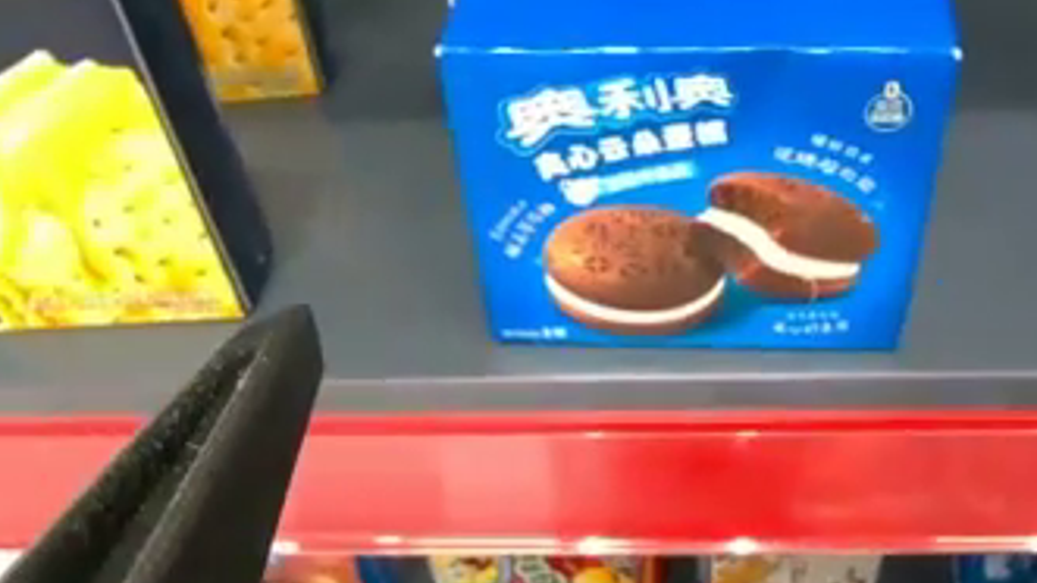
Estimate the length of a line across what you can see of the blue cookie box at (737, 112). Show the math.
Real size: about 11.4 cm
Edge pixels: (449, 112), (950, 112)
Size in pixels = 950 - 449 = 501 px
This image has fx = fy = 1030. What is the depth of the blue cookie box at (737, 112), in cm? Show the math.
Depth = focal length * real size / size in pixels = 1030 * 11.4 / 501 = 23.4 cm
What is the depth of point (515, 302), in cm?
28.0
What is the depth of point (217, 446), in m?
0.100
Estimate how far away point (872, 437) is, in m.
0.271
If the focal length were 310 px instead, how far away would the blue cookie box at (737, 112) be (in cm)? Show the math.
Depth = focal length * real size / size in pixels = 310 * 11.4 / 501 = 7.1 cm
